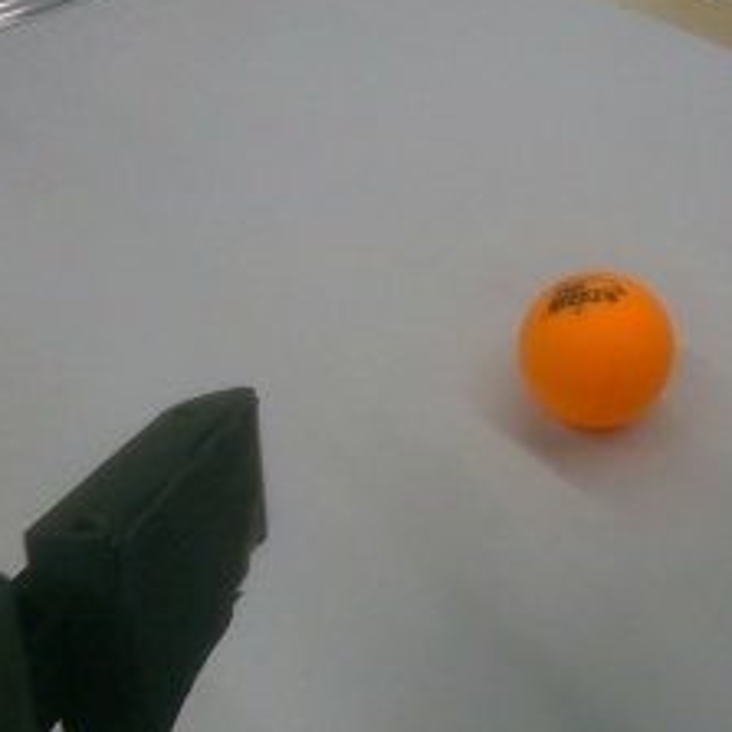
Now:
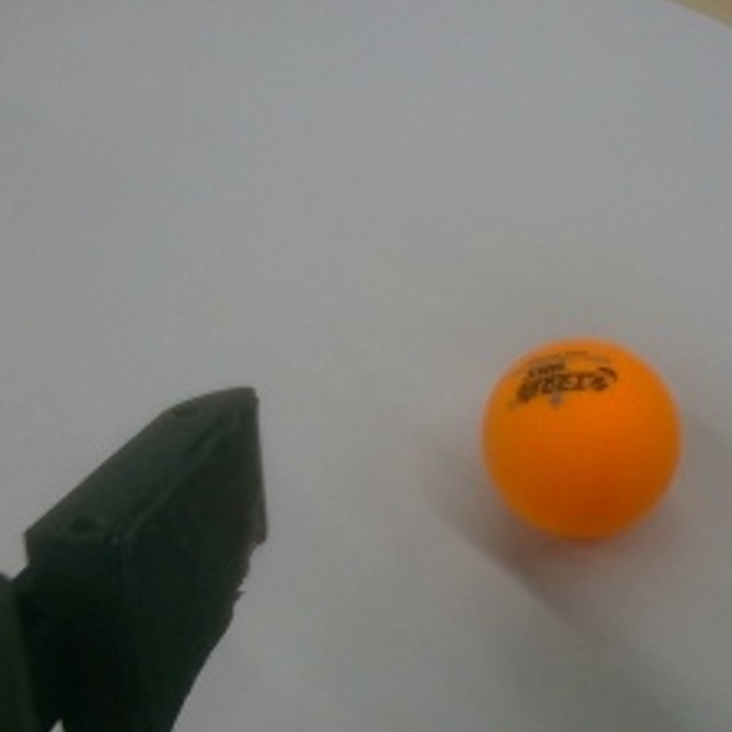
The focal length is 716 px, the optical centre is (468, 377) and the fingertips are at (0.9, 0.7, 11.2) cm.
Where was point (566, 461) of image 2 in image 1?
[586, 357]
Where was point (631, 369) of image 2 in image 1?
[636, 290]
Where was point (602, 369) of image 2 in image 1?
[614, 287]
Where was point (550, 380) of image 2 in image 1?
[574, 296]
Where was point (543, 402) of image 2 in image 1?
[569, 311]
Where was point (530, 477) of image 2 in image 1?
[557, 372]
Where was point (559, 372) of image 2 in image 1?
[580, 290]
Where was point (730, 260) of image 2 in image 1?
[717, 233]
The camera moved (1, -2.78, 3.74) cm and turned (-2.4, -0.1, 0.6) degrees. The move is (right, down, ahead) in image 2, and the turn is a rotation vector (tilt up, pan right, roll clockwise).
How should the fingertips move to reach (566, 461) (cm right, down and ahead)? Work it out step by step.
Match in image 1: (586, 357)
Lens distortion: small
Corrected for the turn = (586, 357) rotated by (2.4, 0.1, -0.6) degrees = (587, 326)
Disparity in y = 326 - 461 = -135 px
Pixels from centre = 326 - 377 = -51 px
Depth = (focal length × move down - pixels from centre × move ahead) / disparity = (716 × (-2.78) - (-51) × 3.74) / (-135) = (-1990.48 - (-190.74)) / (-135) = -1799.74 / (-135) = 13.3 cm
Right of the camera = (x - centre x) × depth / focal length = (566 - 468) × 13.3 / 716 = 1.8 cm
Down from the camera = (y - centre y) × depth / focal length = (461 - 377) × 13.3 / 716 = 1.6 cm
Offset = (right, down, depth) - fingertips = (1.8, 1.6, 13.3) - (0.9, 0.7, 11.2) = (0.9, 0.9, 2.1) cm
If I closed now, would that point be between the fingertips? no
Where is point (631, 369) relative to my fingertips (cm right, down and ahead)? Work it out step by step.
Match in image 1: (636, 290)
Lens distortion: small
Corrected for the turn = (636, 290) rotated by (2.4, 0.1, -0.6) degrees = (637, 258)
Disparity in y = 258 - 369 = -111 px
Pixels from centre = 258 - 377 = -119 px
Depth = (focal length × move down - pixels from centre × move ahead) / disparity = (716 × (-2.78) - (-119) × 3.74) / (-111) = (-1990.48 - (-445.06)) / (-111) = -1545.42 / (-111) = 13.9 cm
Right of the camera = (x - centre x) × depth / focal length = (631 - 468) × 13.9 / 716 = 3.2 cm
Down from the camera = (y - centre y) × depth / focal length = (369 - 377) × 13.9 / 716 = -0.2 cm
Offset = (right, down, depth) - fingertips = (3.2, -0.2, 13.9) - (0.9, 0.7, 11.2) = (2.3, -0.9, 2.7) cm
If I closed now, would that point be between the fingertips? no
